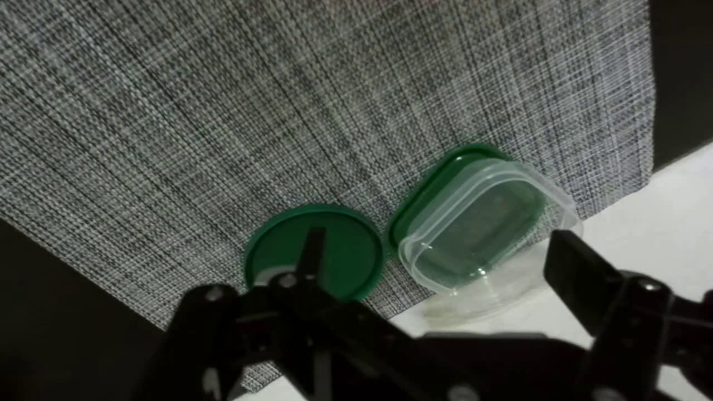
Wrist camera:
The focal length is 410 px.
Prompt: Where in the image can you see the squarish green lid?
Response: (437,192)

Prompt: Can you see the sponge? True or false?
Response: False.

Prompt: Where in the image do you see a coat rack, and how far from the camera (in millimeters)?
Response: This photo doesn't show any coat rack.

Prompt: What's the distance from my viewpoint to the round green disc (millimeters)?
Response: It's 255 mm away.

